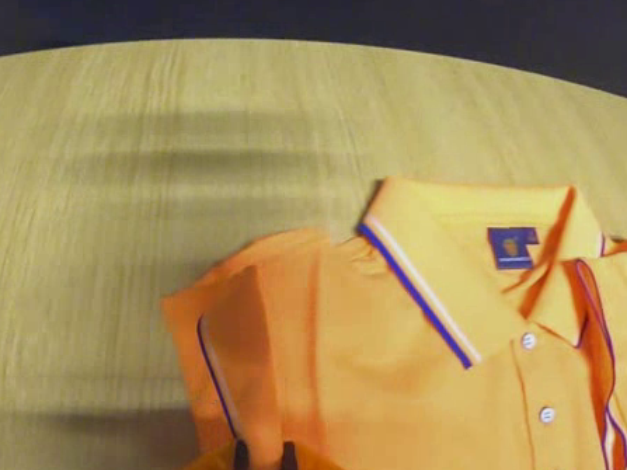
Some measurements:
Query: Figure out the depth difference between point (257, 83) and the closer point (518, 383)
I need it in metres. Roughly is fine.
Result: ~0.11 m
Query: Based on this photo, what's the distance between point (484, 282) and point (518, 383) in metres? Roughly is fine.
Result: ~0.07 m
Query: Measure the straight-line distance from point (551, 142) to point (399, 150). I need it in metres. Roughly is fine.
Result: ~0.16 m
